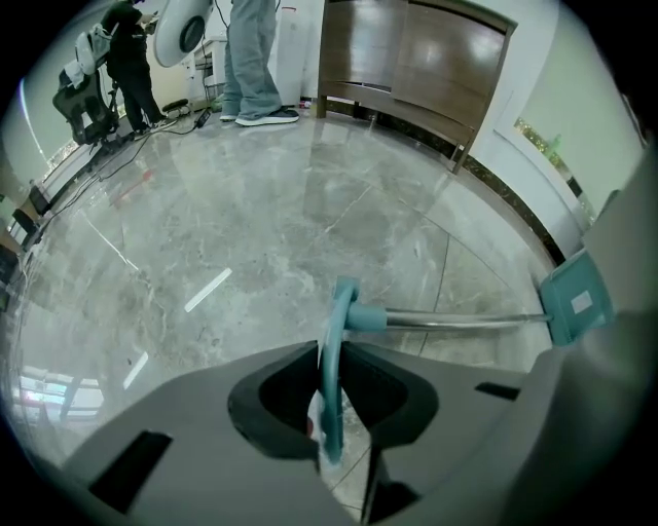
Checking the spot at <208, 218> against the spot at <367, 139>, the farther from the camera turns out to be the spot at <367, 139>.
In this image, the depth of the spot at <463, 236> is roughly 26.4 cm.
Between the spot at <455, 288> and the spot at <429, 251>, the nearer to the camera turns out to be the spot at <455, 288>.
